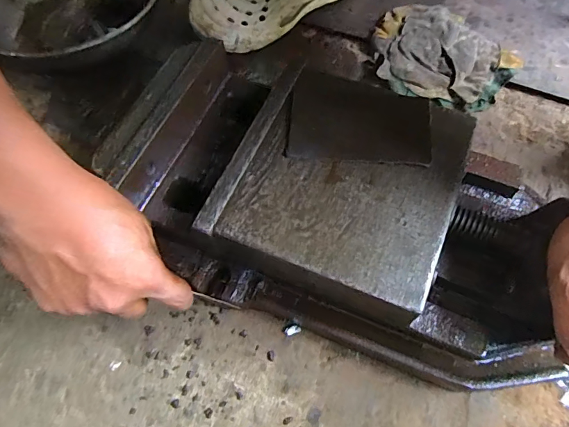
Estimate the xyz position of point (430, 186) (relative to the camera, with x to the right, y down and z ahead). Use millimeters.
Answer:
(111, -20, 300)

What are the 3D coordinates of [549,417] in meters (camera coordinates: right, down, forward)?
(0.227, 0.174, 0.333)

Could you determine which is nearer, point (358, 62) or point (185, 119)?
point (185, 119)

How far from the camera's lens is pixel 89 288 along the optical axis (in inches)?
9.87

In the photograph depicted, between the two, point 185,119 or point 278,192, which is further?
point 185,119

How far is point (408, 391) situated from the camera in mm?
349

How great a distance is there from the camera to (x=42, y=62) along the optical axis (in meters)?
0.470

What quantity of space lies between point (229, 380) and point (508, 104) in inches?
17.54

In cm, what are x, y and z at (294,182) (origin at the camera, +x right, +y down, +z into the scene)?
(0.8, -2.4, 30.9)

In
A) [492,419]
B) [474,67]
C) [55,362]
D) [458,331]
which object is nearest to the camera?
[458,331]

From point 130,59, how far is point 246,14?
0.551ft

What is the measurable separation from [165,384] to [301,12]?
47.6cm

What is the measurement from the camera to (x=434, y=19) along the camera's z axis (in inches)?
20.15

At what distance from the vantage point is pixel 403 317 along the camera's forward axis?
0.347 m

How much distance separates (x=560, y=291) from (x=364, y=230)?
0.127 meters

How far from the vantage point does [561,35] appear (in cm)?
51.2

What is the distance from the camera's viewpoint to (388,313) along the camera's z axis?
0.351 metres

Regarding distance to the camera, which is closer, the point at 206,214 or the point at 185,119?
the point at 206,214

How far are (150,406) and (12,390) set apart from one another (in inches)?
5.07

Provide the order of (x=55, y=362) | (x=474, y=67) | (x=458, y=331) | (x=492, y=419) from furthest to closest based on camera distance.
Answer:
(x=474, y=67), (x=55, y=362), (x=492, y=419), (x=458, y=331)

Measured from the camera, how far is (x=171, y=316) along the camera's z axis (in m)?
0.393

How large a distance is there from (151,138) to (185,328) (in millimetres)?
178

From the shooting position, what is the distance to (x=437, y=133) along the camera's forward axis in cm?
32.2
